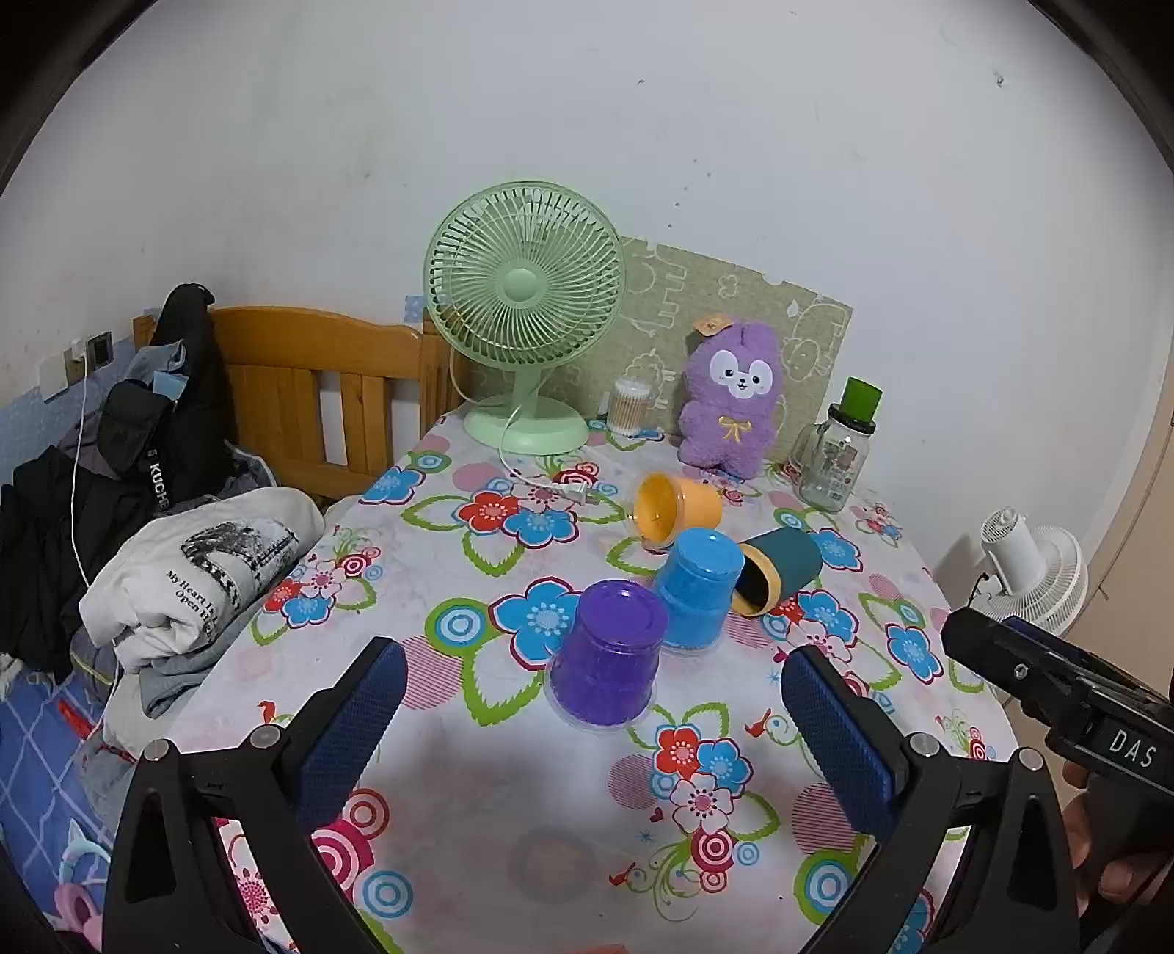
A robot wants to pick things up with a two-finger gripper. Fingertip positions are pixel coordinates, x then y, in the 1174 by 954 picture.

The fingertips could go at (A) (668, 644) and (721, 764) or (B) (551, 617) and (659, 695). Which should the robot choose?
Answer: B

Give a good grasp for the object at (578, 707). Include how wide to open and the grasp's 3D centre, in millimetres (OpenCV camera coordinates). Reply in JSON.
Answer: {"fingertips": [[550, 631], [674, 669]], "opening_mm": 79, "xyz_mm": [13, 84, 262]}

